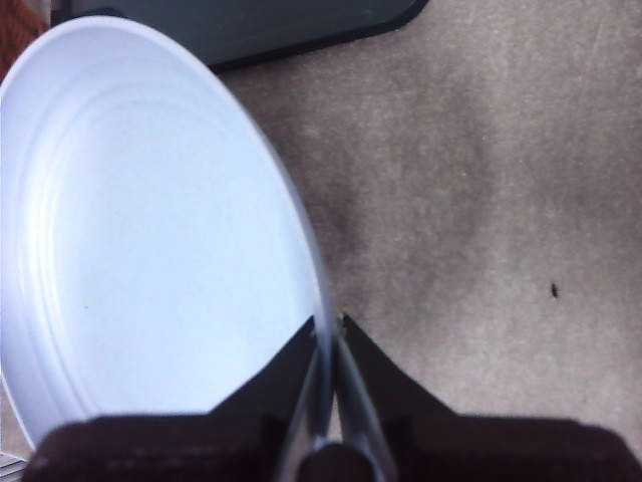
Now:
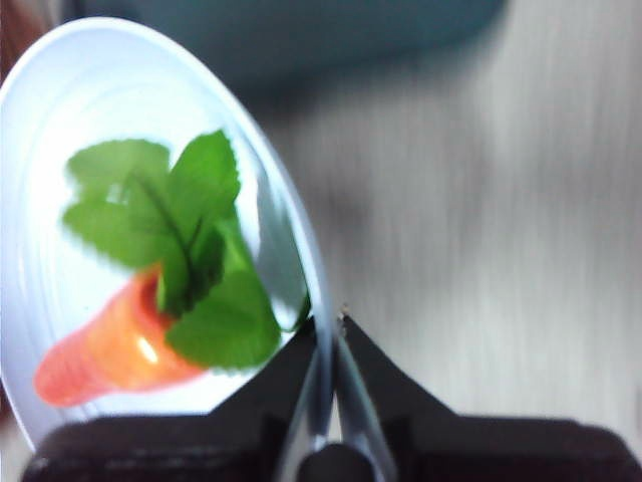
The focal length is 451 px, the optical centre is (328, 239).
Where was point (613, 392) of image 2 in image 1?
[538, 299]
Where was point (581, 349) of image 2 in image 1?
[509, 264]
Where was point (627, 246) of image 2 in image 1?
[545, 169]
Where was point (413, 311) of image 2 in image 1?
[367, 244]
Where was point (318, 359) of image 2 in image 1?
on the gripper
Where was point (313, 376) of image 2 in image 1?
on the gripper
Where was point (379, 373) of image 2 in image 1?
on the gripper
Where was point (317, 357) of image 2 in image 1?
on the gripper
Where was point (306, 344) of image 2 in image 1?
on the gripper
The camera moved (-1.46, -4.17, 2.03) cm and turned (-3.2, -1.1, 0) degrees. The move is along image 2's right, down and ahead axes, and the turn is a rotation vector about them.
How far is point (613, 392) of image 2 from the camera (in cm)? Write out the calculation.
In image 1: (538, 299)
Lens distortion: small
Without the rotation = (538, 299) rotated by (3.2, 1.1, 0) degrees = (547, 274)
Parallax in y = 274 - 392 = -118 px
Pixels from centre = 274 - 239 = 35 px
Depth = (focal length * move down - pixels from centre * move ahead) / parallax = (451 * (-4.17) - 35 * 2.03) / (-118) = (-1880.67 - 71.05) / (-118) = -1951.72 / (-118) = 16.5 cm
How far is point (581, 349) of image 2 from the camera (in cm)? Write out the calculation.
In image 1: (509, 264)
Lens distortion: small
Without the rotation = (509, 264) rotated by (3.2, 1.1, 0) degrees = (519, 239)
Parallax in y = 239 - 349 = -110 px
Pixels from centre = 239 - 239 = 0 px
Depth = (focal length * move down - pixels from centre * move ahead) / parallax = (451 * (-4.17) - 0 * 2.03) / (-110) = (-1880.67 - 0) / (-110) = -1880.67 / (-110) = 17.1 cm
